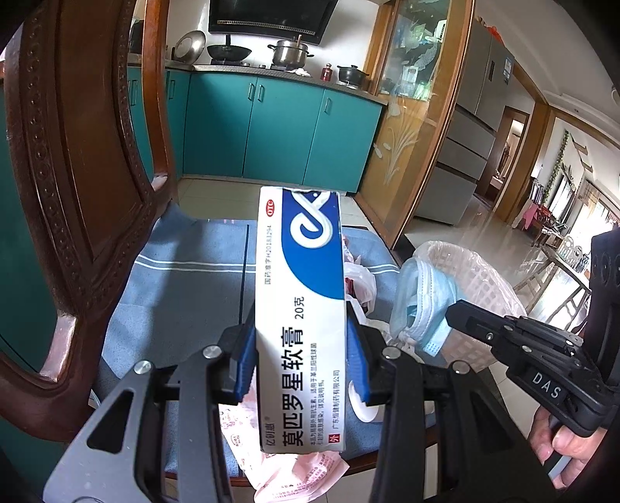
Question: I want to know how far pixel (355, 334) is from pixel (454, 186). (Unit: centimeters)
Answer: 200.9 centimeters

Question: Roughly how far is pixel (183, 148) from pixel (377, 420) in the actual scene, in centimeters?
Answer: 163.3 centimeters

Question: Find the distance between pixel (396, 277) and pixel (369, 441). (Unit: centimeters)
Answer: 27.0 centimeters

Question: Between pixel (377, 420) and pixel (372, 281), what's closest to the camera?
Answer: Pixel (377, 420)

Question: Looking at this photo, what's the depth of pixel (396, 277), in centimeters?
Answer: 37.7 centimeters

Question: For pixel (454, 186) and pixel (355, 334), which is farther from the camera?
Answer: Pixel (454, 186)

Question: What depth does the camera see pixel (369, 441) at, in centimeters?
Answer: 16.6 centimeters

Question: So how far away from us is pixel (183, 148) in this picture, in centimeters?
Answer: 131.9 centimeters

